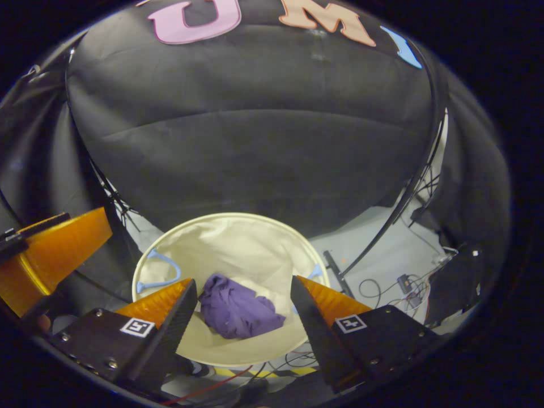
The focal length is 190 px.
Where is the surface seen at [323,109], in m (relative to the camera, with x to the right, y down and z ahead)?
(0.168, -0.317, 0.463)

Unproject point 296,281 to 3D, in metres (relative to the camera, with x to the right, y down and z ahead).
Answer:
(0.024, 0.078, 0.148)

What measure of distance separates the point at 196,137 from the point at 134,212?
0.49 meters

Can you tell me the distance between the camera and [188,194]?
609mm

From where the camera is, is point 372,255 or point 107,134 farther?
point 372,255

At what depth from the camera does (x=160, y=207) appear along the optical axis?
627 millimetres

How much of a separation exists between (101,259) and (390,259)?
4.849 feet

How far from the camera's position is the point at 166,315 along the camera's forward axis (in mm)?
76

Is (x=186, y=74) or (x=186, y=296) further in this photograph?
(x=186, y=74)

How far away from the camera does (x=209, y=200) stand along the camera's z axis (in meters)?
0.65

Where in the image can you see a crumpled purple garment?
[238, 311]

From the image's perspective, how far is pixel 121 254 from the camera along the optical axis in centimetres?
50.1

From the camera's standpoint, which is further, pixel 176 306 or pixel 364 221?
pixel 364 221

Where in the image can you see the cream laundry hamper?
(229, 244)

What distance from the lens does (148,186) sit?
1.801ft

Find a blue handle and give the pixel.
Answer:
(158, 271)

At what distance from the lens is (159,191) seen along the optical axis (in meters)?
0.57

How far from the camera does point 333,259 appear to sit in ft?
3.26

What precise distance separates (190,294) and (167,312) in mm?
42

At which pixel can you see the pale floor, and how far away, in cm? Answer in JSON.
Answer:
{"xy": [375, 249], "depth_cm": 99.7}

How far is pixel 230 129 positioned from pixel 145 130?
26.4cm
